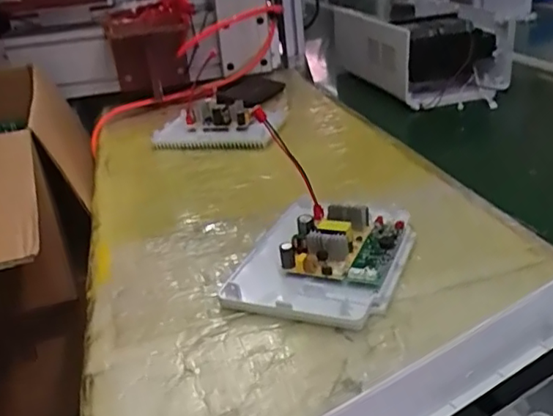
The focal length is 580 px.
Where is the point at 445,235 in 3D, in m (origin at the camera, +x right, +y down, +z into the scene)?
(0.170, 0.027, 0.587)

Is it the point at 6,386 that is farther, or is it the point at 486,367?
the point at 6,386

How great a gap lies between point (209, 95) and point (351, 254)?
762 millimetres

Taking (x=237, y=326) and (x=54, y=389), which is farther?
(x=54, y=389)

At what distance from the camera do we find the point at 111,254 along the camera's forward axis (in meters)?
0.626

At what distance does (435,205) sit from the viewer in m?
0.639

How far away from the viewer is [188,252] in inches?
23.40

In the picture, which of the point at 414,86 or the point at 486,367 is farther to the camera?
the point at 414,86

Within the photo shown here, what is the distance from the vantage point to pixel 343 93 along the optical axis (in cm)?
128.9

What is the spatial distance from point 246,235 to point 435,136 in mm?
529

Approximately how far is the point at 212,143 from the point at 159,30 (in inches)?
12.24

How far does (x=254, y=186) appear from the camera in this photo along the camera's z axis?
0.750 meters

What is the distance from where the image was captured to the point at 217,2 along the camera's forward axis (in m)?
1.200

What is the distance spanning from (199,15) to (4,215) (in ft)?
2.289

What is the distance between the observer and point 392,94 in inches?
41.94

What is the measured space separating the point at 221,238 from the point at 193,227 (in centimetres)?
5.1

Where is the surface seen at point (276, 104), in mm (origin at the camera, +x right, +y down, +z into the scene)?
(0, -183, 1033)

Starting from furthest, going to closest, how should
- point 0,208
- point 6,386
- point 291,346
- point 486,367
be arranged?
point 6,386
point 0,208
point 291,346
point 486,367

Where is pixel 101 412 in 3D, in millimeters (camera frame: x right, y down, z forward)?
(-123, 144, 407)

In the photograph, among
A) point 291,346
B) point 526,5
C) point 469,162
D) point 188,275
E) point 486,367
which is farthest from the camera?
point 526,5

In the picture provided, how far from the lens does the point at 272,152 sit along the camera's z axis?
0.831m

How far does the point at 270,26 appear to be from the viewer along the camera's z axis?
117.1 centimetres

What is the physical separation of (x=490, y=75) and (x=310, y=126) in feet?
1.242
